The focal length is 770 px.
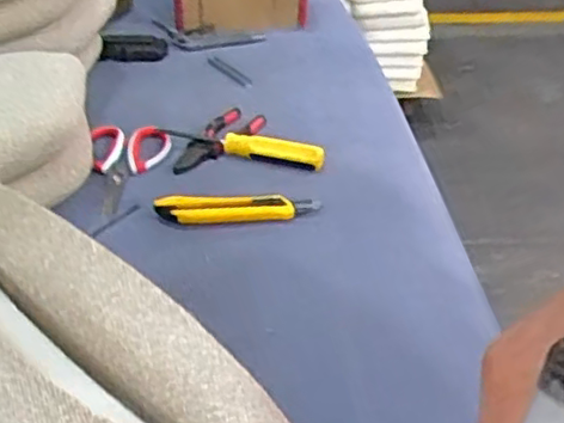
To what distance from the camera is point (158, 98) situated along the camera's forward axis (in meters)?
1.08

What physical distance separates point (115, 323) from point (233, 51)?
0.89 metres

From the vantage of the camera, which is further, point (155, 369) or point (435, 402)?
point (435, 402)

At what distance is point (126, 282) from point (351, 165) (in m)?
0.58

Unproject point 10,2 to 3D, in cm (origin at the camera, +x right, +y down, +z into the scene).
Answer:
(-31.3, -24.1, 87.0)

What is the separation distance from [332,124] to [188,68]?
291 millimetres

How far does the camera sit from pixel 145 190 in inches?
33.32

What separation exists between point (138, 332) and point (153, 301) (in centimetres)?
1.6

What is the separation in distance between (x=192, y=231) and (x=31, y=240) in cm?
42.1

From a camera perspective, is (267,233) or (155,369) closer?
(155,369)

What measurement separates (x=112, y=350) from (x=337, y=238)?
17.93 inches

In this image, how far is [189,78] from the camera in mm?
1128

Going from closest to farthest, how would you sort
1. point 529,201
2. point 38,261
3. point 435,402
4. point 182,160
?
point 38,261, point 435,402, point 182,160, point 529,201

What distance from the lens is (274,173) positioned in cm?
87.1

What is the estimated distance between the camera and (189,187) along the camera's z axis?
0.86 m

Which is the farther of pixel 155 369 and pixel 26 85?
pixel 26 85

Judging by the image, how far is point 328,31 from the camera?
119.5cm

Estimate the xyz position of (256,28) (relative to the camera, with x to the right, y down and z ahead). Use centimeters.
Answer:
(-4.3, -30.8, 129.1)

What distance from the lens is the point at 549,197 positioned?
2.23 meters

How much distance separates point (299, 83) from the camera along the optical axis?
1060mm

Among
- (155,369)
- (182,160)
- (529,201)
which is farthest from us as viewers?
(529,201)

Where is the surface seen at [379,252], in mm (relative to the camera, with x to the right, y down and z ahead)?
(94, 40, 751)

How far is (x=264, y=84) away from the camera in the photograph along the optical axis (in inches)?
42.08
